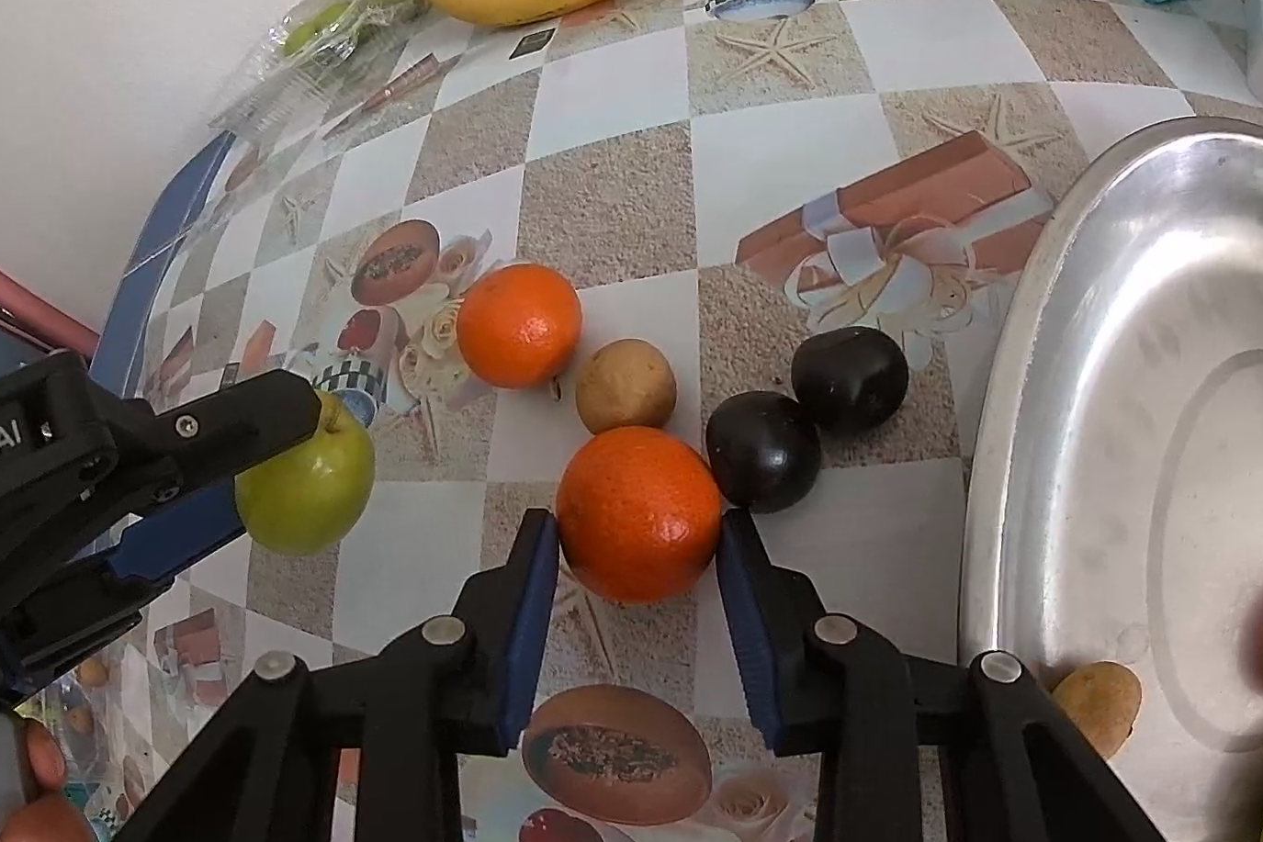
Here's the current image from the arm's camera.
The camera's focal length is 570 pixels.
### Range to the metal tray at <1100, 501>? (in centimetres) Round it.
About 10 cm.

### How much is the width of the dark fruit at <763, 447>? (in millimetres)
About 24 mm.

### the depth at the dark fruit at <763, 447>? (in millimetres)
About 114 mm.

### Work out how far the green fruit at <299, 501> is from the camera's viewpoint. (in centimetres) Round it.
About 12 cm.

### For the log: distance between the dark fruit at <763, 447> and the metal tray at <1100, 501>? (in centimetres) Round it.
About 9 cm.

